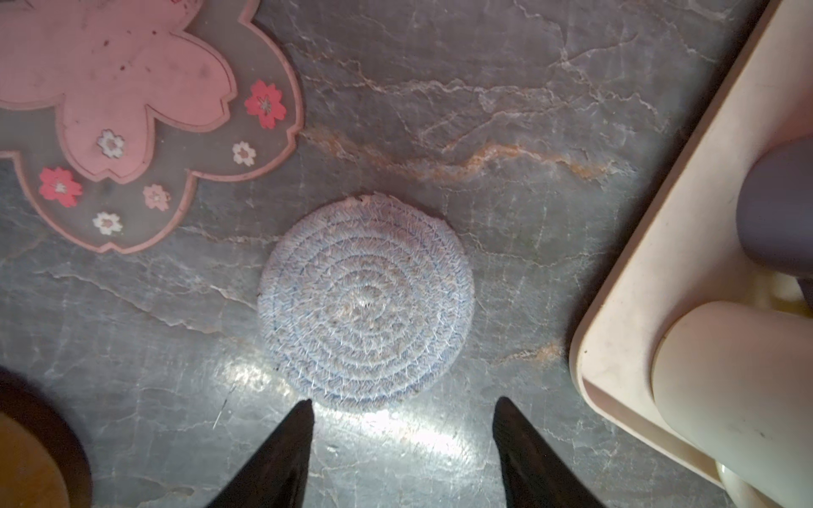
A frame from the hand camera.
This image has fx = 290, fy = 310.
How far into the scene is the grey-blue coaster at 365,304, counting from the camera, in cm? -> 14.8 centimetres
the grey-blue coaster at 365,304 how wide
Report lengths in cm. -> 10.8 centimetres
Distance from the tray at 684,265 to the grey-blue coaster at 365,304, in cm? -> 19.3 centimetres
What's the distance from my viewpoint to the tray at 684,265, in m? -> 0.173 metres
